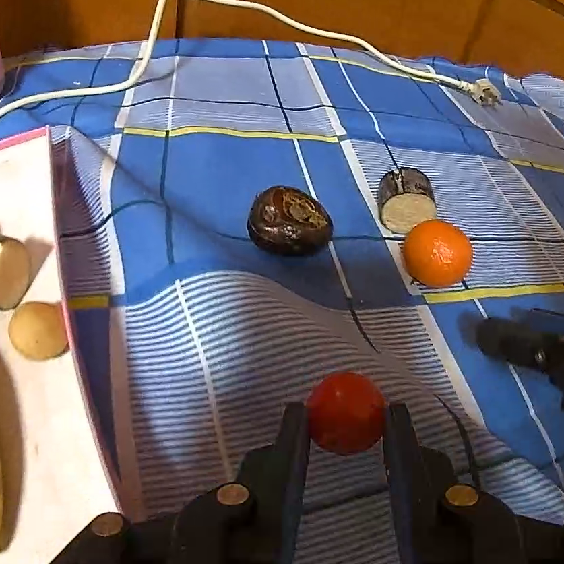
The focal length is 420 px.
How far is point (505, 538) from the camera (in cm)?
6.3
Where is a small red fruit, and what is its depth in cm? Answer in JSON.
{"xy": [345, 406], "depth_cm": 11.9}
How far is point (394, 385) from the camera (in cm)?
15.4
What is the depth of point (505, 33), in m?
0.48
